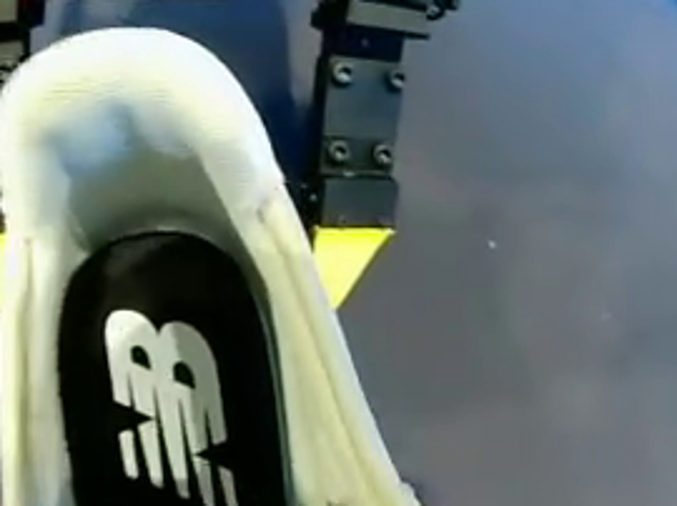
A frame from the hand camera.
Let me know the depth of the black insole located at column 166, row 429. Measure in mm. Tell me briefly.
Roughly 122 millimetres.

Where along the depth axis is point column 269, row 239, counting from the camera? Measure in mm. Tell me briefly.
Maybe 94 millimetres.

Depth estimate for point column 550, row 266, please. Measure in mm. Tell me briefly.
Depth: 214 millimetres.

